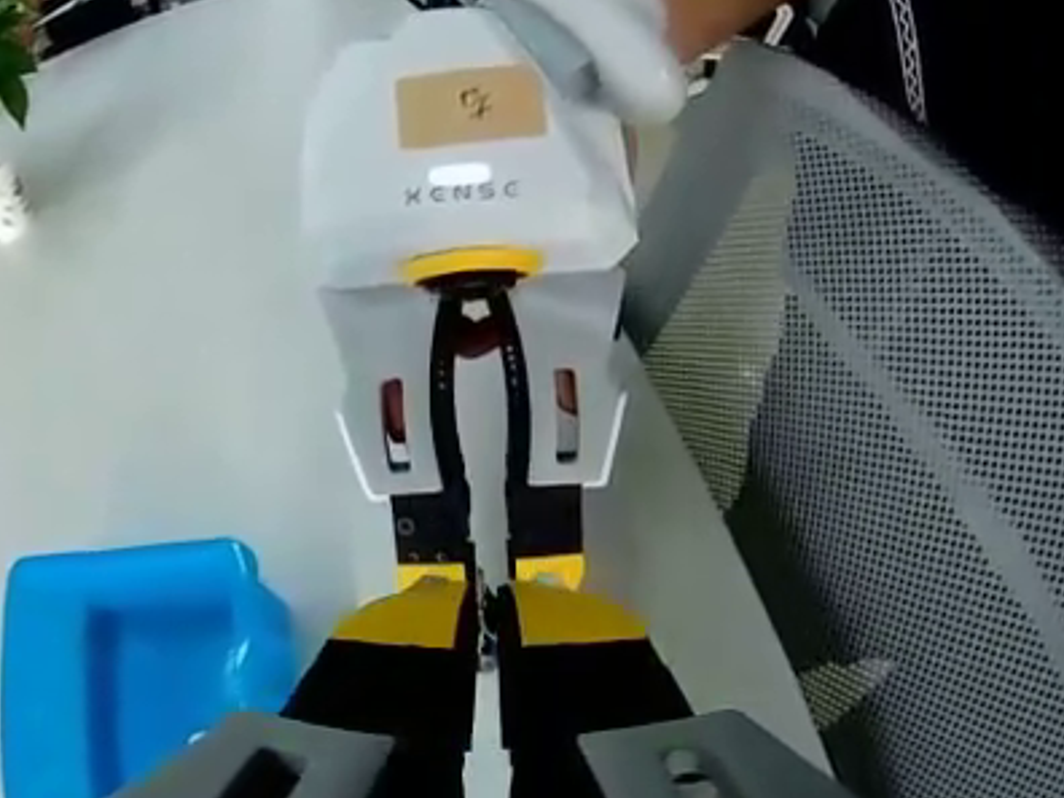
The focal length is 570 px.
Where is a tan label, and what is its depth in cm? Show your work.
Pixel: (487, 103)
Endpoints: (398, 113), (540, 98)
Size in the image = √((540 - 398)² + (113 - 98)²) = 143 px
Physical size ≈ 2.5 cm
Distance from the camera = focal length × physical size / size in the image = 570 × 2.5 / 143 = 10.0 cm
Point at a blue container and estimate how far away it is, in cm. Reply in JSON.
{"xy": [130, 646], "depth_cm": 18.5}
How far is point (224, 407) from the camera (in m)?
0.28
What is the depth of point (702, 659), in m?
0.18
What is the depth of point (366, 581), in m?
0.21
